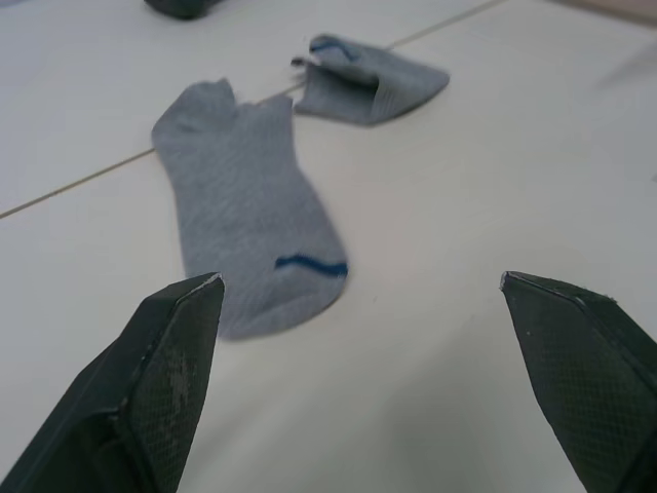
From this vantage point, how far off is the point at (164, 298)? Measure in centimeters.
7.7 cm
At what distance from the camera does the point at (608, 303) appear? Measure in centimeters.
7.3 cm
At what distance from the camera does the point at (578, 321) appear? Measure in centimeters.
7.2 cm
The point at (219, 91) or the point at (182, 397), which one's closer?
the point at (182, 397)
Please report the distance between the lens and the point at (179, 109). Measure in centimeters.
30.4 cm
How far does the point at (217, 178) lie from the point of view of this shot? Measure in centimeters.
25.3 cm
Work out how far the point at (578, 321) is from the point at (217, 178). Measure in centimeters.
22.1 cm
